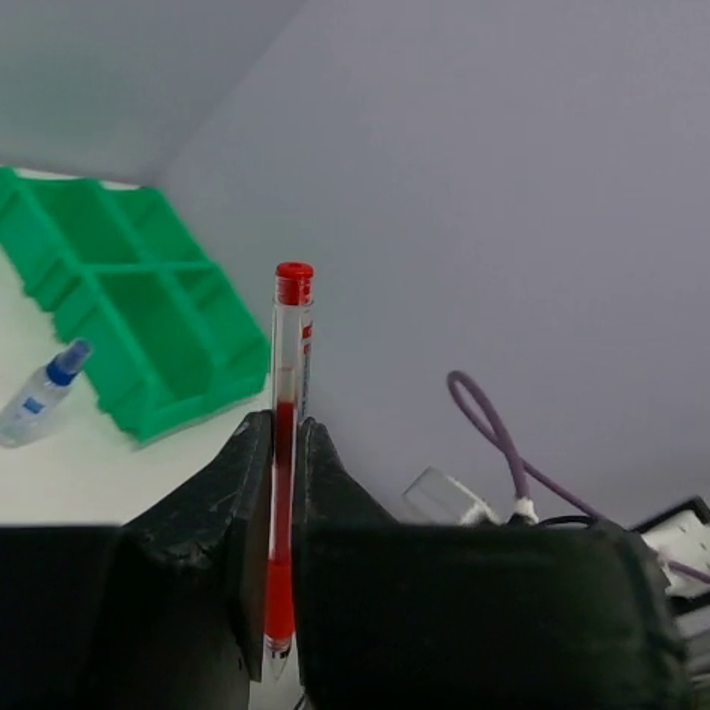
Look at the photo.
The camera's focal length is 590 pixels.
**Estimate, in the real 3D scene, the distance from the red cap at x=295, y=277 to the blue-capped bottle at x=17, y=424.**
~43.3 cm

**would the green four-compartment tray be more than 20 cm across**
yes

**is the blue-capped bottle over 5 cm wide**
no

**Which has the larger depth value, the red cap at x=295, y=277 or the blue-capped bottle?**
the blue-capped bottle

